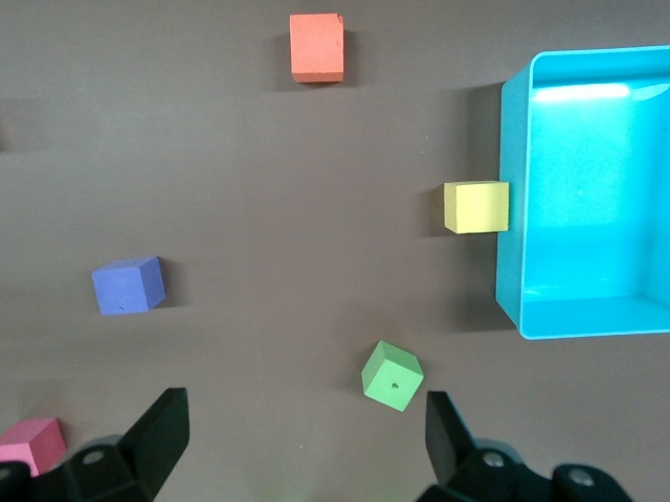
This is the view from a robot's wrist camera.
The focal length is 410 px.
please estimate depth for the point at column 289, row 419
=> 0.614 m.
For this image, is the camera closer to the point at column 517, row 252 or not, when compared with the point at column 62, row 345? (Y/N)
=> Y.
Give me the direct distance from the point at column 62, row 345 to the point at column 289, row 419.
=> 0.350 m.
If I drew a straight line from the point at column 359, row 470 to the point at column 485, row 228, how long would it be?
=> 0.423 m.
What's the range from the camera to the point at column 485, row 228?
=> 0.491 m.
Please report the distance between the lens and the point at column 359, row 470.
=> 0.633 m.
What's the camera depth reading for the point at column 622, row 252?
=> 0.555 m.
